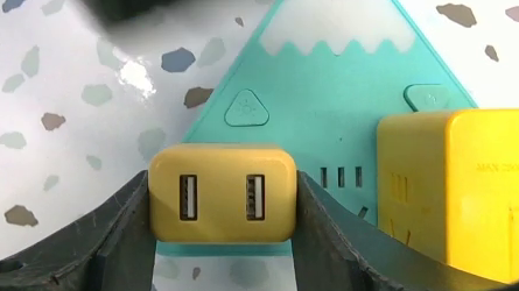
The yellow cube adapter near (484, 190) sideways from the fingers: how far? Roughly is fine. right 6 centimetres
